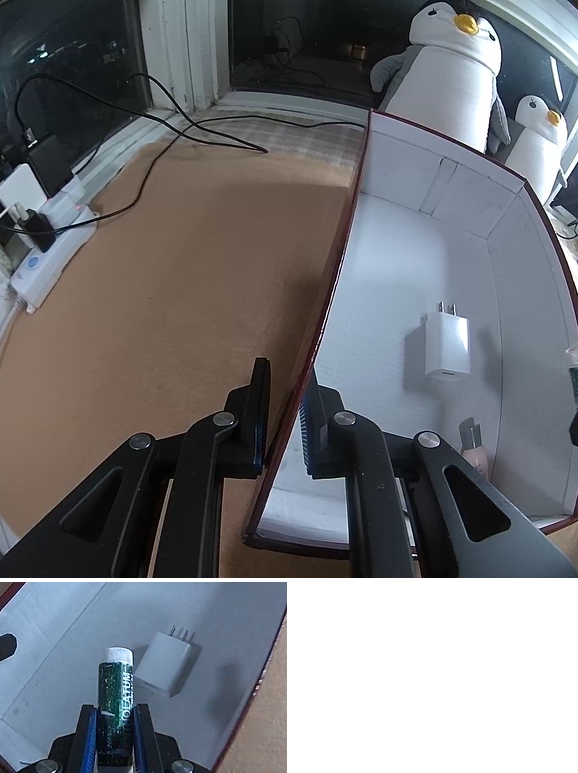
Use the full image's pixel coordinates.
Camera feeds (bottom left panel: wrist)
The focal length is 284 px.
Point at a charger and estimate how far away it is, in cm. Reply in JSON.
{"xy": [168, 668], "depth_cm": 23.5}
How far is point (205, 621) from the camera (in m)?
0.27
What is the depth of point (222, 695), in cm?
23.4
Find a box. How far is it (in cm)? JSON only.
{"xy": [219, 628], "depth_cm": 26.6}
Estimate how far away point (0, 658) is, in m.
0.21
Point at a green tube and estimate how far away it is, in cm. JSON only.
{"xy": [115, 711], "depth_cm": 11.3}
